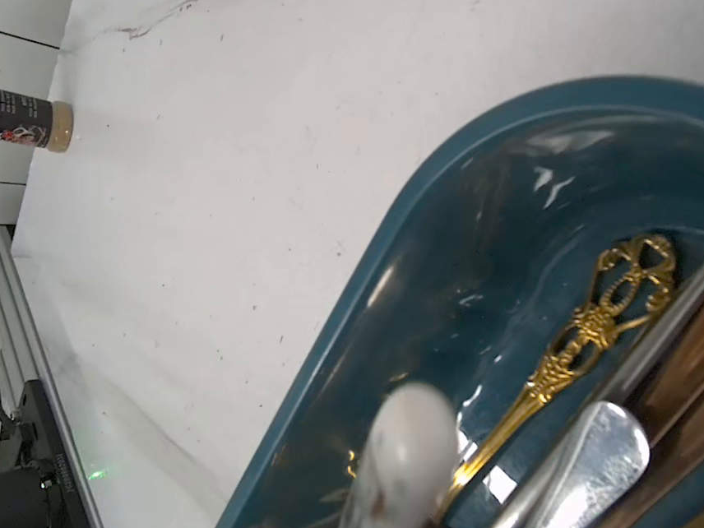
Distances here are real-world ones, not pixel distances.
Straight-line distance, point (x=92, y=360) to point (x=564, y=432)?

About 34.5 centimeters

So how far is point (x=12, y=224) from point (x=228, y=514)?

About 55.5 centimeters

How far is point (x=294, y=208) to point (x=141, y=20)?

About 21.2 centimeters

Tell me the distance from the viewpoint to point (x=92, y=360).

About 39.5 centimeters

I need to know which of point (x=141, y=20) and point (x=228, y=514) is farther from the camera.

Point (x=141, y=20)

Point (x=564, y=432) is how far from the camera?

About 15.0 centimeters

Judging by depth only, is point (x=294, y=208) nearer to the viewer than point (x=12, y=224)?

Yes

